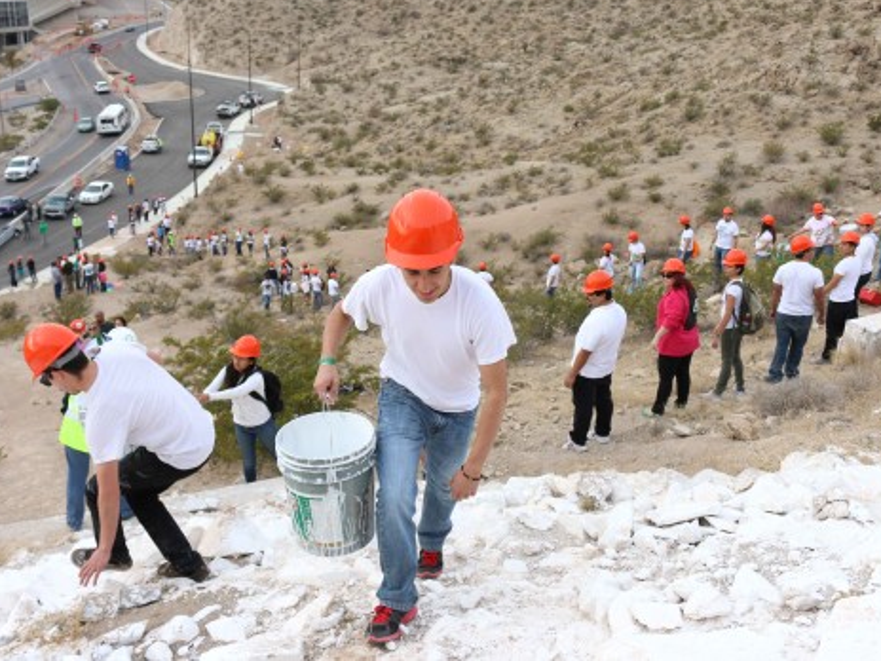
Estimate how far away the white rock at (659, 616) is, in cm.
323.0
